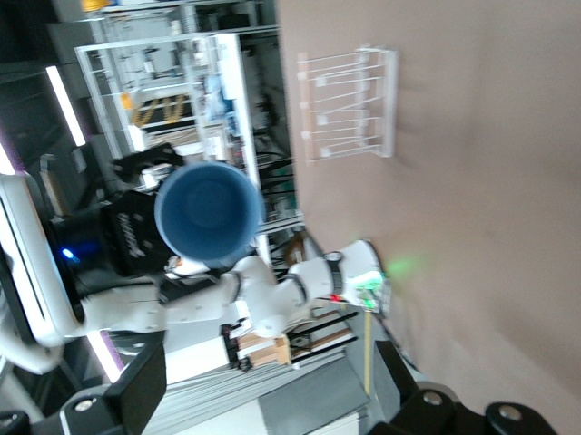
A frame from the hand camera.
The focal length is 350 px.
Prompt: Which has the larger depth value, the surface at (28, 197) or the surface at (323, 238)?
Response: The surface at (323, 238), I'd say.

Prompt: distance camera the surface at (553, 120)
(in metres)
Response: It's roughly 0.454 m from the lens.

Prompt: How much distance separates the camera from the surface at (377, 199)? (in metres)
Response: I'd say 0.966 m.

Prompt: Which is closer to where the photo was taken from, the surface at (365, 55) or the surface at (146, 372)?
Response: The surface at (146, 372) is nearer.

